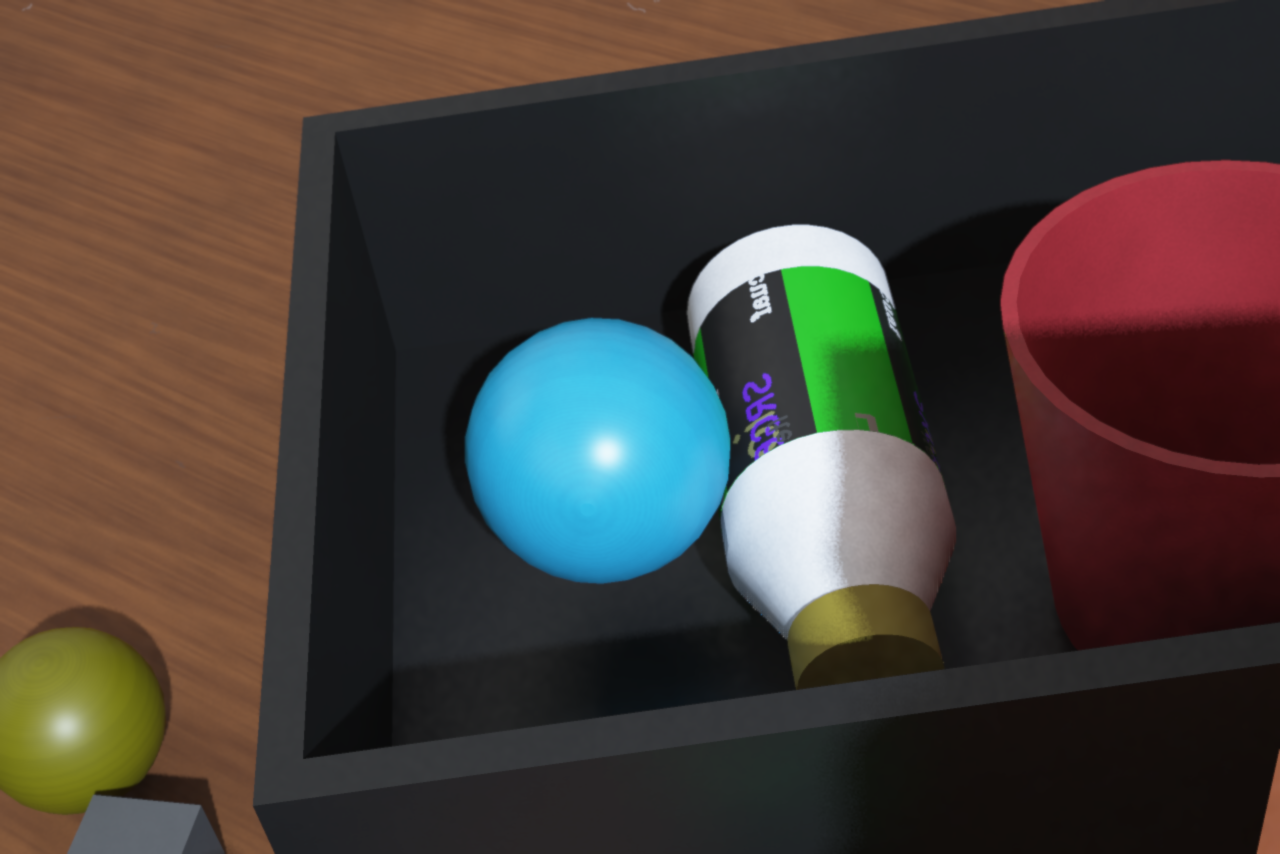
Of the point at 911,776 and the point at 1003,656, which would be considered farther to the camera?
the point at 1003,656

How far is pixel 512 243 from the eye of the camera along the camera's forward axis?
478mm

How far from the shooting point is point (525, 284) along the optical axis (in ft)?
1.602

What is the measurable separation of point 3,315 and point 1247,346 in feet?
1.117

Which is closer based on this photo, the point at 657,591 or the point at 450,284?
the point at 657,591

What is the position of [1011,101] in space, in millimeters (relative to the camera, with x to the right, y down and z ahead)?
(92, -80, 461)

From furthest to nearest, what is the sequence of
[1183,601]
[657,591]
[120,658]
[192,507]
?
[192,507] → [657,591] → [120,658] → [1183,601]

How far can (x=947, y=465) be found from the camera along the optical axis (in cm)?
44.8

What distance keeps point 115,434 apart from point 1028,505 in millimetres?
237

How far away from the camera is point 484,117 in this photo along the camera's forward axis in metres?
0.451

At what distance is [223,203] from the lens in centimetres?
56.1

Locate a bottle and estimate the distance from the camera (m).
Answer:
(824, 454), 0.387 m

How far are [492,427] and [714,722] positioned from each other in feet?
0.310

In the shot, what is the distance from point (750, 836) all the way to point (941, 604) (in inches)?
4.08

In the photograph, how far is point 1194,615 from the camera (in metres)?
0.362

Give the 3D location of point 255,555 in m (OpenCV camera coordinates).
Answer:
(-0.094, 0.031, 0.457)

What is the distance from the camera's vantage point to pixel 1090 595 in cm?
38.0

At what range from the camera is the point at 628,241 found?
0.481 m
